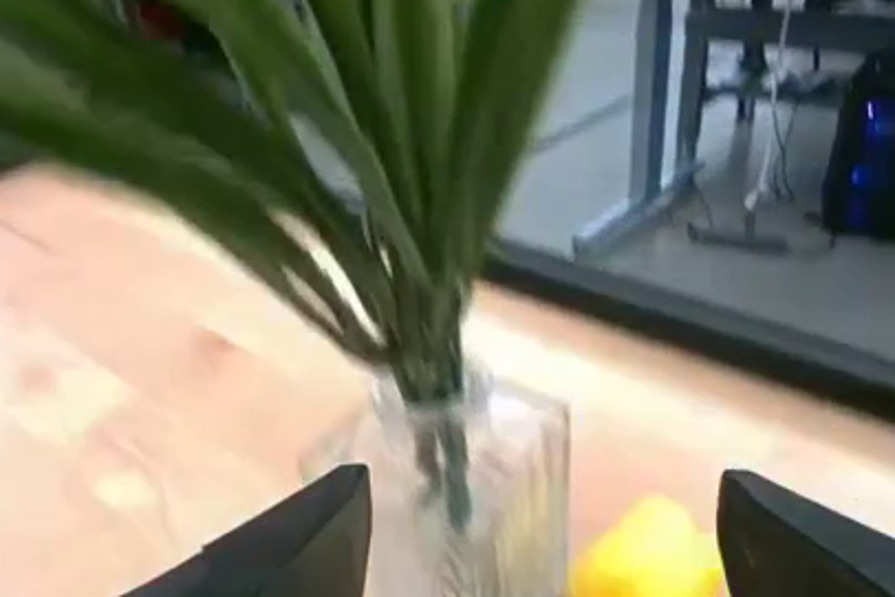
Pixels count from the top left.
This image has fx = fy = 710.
Question: Am I to the right of the yellow tulip at [649, 582], meaning I should slide left? Return a boolean.
Answer: false

Question: How far forward until the jaws are level with the yellow tulip at [649, 582], in cm?
Answer: about 6.2 centimetres

Question: To point directly at the yellow tulip at [649, 582], which way does the arm need to shift in the wrist camera view, upward or downward?
Answer: down

